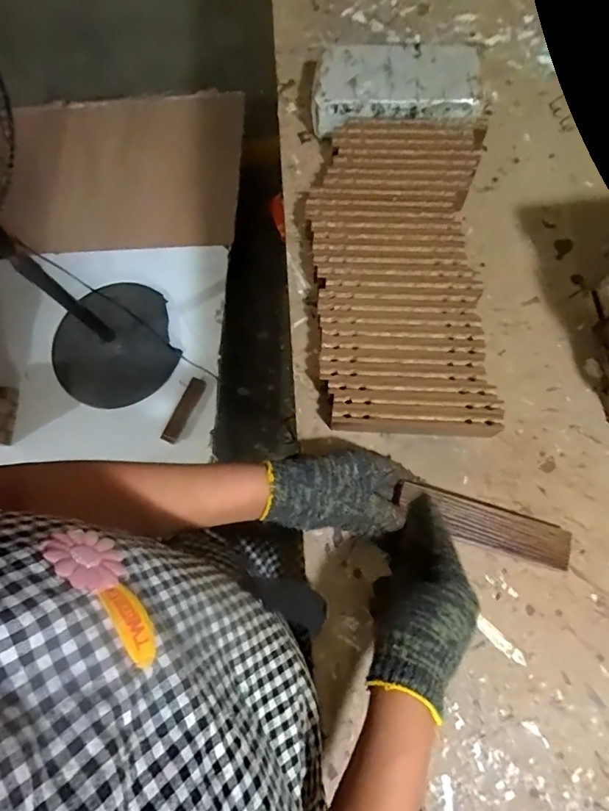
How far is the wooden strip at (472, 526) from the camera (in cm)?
47.0
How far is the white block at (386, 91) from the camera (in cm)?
59.1
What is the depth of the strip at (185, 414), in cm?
123.8
